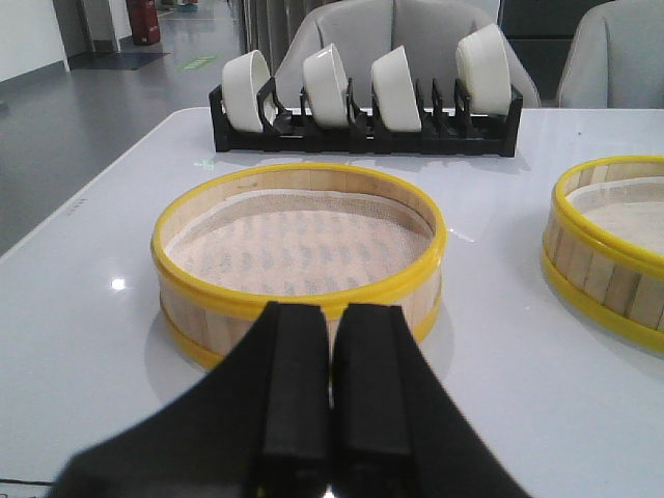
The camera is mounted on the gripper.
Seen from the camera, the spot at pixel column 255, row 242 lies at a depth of 17.6 in.
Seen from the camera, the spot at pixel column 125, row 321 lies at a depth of 15.1 in.
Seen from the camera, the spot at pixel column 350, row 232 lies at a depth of 18.0 in.
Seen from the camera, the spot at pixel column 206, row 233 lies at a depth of 17.5 in.
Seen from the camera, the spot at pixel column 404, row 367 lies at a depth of 3.6 in.
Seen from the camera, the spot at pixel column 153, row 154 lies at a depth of 27.5 in.
